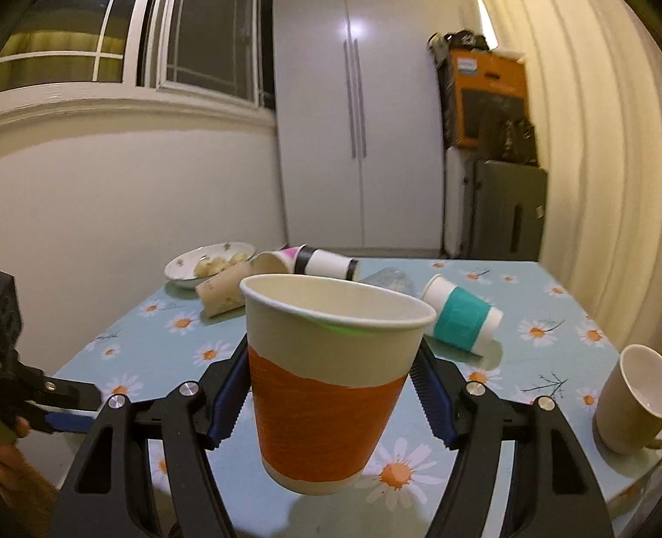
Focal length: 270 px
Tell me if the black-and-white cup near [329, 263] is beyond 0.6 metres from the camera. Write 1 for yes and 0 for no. 0
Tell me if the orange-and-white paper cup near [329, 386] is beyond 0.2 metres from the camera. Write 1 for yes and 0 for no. 0
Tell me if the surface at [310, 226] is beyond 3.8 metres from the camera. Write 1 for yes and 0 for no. 0
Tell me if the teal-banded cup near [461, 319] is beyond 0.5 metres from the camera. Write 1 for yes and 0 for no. 0
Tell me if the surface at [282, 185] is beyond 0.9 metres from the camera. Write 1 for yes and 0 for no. 1
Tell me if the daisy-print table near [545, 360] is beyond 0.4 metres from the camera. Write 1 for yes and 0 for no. 0
